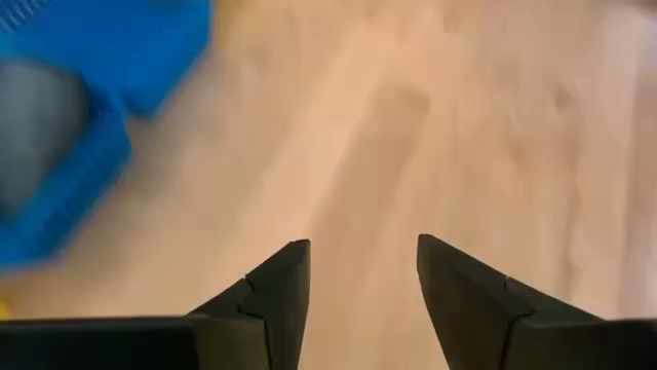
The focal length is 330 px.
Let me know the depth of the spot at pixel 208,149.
about 24.2 centimetres
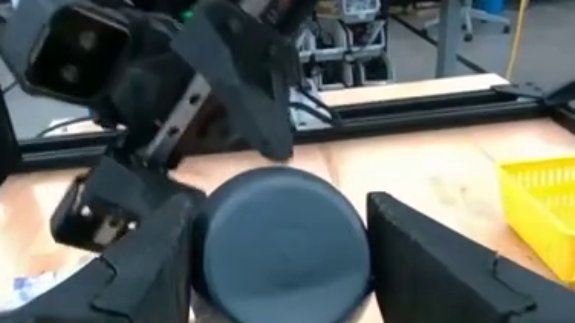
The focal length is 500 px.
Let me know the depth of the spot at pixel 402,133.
about 66.6 centimetres
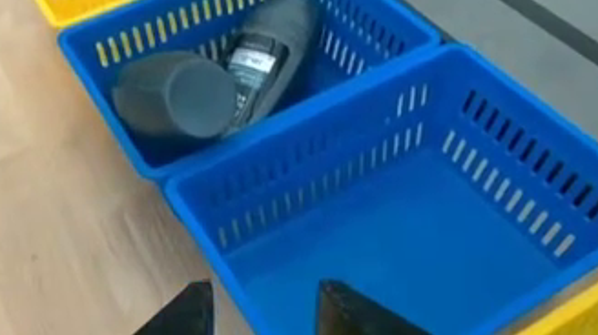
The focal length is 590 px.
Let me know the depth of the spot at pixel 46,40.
about 37.0 centimetres
